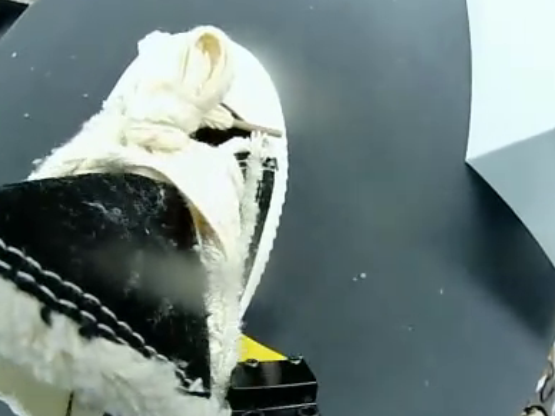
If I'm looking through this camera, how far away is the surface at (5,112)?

About 13.5 cm.

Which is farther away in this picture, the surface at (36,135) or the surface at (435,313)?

The surface at (435,313).

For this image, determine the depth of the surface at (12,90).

About 13.8 cm.

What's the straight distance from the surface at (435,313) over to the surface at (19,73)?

About 34.4 cm.

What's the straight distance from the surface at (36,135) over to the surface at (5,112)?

About 4.0 cm.

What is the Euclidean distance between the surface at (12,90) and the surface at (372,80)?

About 25.5 cm.

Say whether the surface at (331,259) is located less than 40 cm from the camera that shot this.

Yep.

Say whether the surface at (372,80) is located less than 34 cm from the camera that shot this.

Yep.

